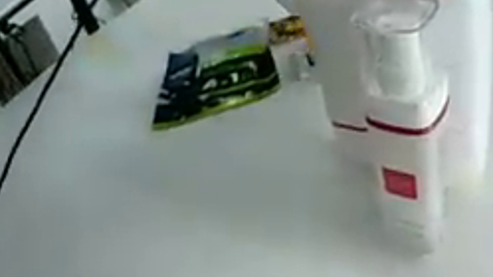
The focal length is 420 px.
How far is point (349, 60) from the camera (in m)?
0.200
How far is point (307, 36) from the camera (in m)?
0.206
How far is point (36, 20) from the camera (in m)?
1.646
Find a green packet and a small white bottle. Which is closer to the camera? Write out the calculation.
Green packet: pixel (224, 72), depth ≈ 38.7 cm
Small white bottle: pixel (404, 95), depth ≈ 14.0 cm
Depths: 14.0 < 38.7
Answer: small white bottle
